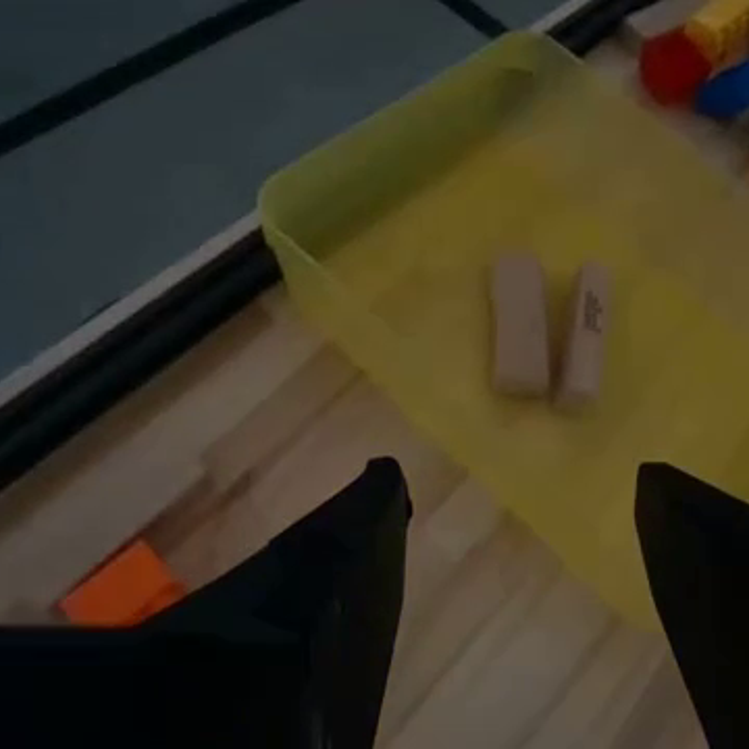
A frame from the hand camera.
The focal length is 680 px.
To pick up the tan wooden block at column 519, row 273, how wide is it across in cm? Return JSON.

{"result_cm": 2.5}

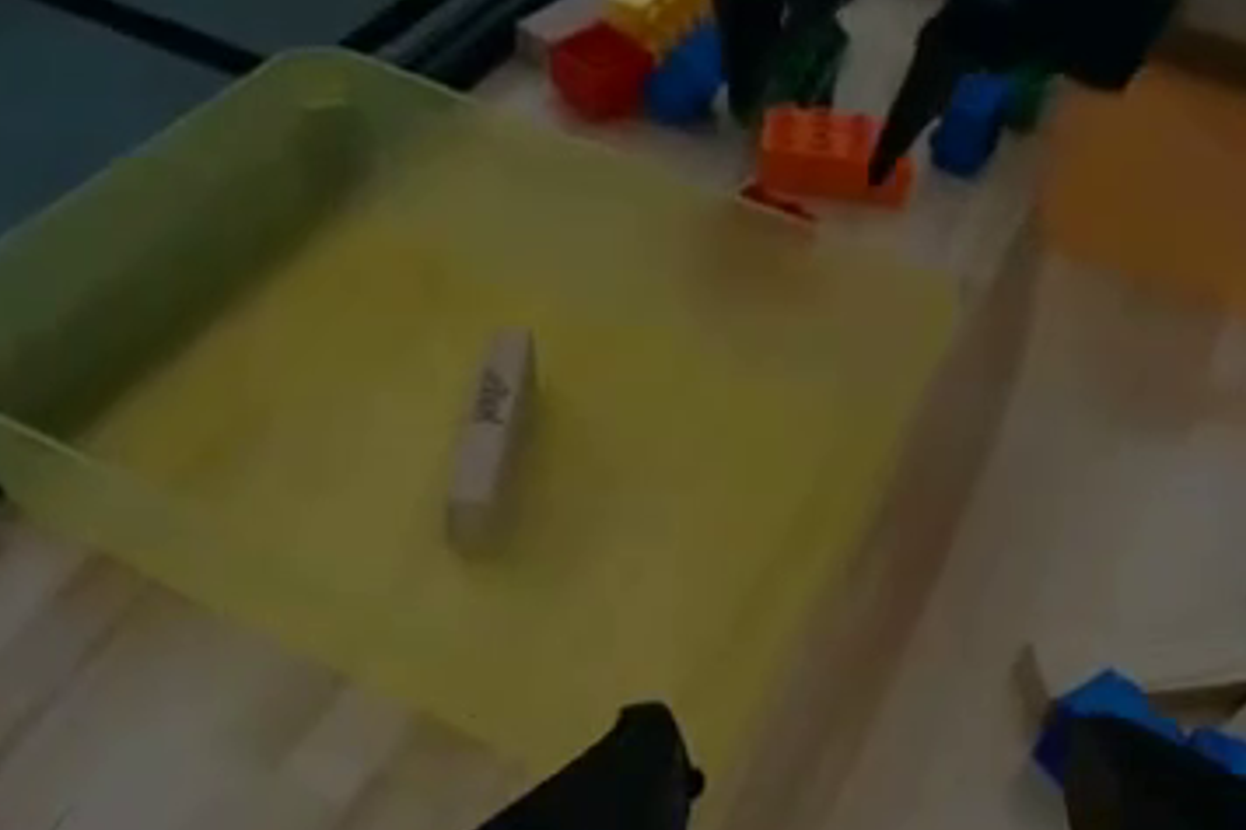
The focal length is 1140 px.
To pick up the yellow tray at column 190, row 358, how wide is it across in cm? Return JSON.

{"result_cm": 25.7}

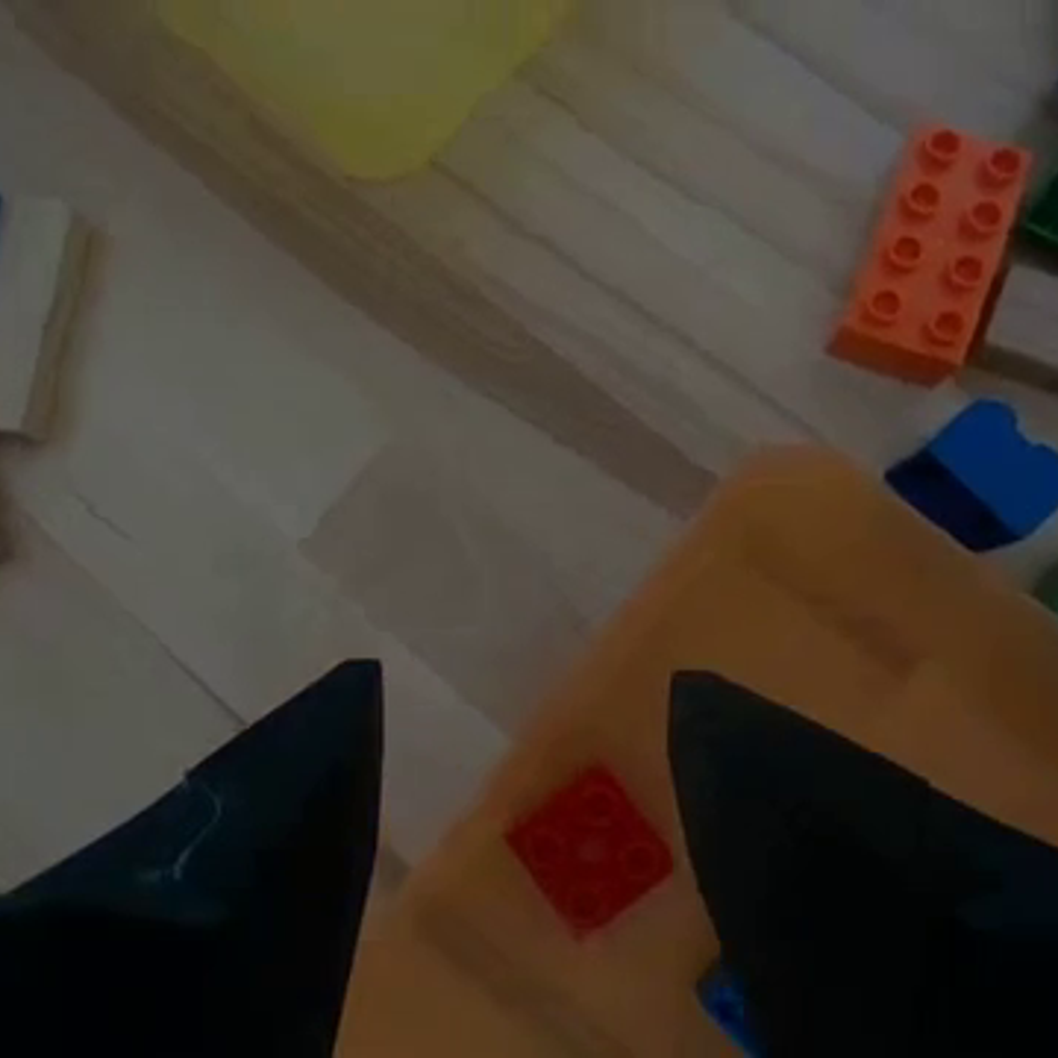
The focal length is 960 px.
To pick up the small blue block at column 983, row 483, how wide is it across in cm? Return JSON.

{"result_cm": 3.3}

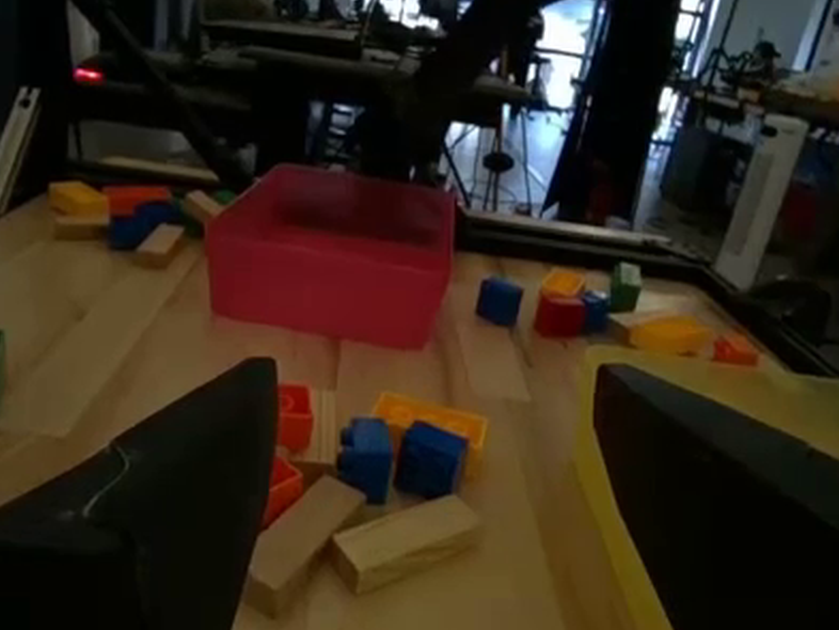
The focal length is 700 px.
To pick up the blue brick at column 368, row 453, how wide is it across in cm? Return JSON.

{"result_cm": 2.7}

